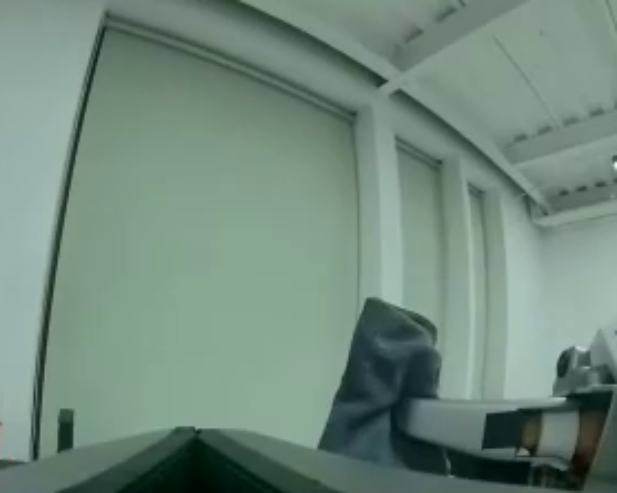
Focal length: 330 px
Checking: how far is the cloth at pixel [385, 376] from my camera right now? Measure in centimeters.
21.1
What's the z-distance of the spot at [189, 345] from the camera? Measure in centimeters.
121.1
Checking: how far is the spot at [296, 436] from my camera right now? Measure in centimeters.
148.7
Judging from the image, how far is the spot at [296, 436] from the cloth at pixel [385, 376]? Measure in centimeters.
151.5
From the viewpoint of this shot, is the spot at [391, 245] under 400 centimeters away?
Yes
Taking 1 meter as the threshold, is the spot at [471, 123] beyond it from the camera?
Yes
